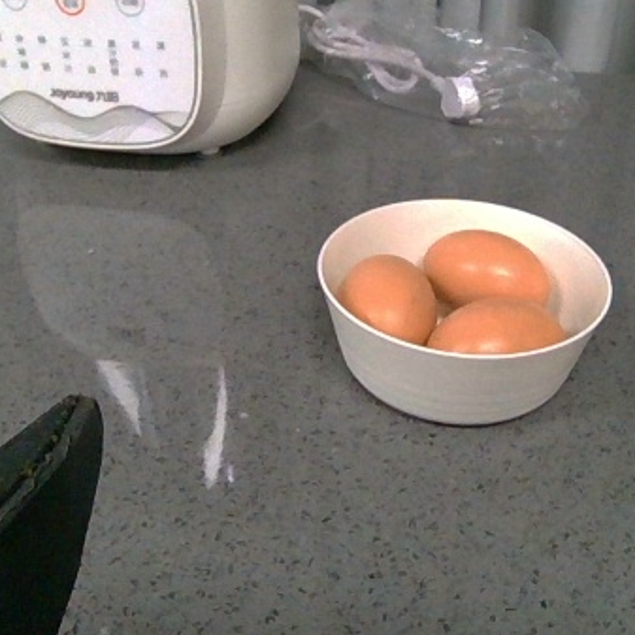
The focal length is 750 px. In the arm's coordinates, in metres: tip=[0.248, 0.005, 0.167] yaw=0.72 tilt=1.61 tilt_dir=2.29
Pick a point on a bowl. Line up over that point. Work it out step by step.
Bowl: pixel (464, 381)
Where the gripper would land: below the picture
Error right in the picture: about 0.039 m
Error up in the picture: about 0.139 m
Picture right, in the arm's axes = (cos(yaw), sin(yaw)) = (cos(0.72), sin(0.72)) = (0.752, 0.659)
Picture up, in the arm's axes = (-sin(yaw), cos(yaw)) = (-0.659, 0.752)
Move = error right * picture right + error up * picture up = 0.039 * (0.752, 0.659) + 0.139 * (-0.659, 0.752) = (-0.062, 0.130) m
Goal = tip + move = (0.248, 0.005) + (-0.062, 0.130) = (0.186, 0.135) m
Length of the move = sqrt((-0.062)^2 + 0.130^2) = 0.144 m
Lined up before moving (within 0.02 m)? 0.144 >= 0.02, so no
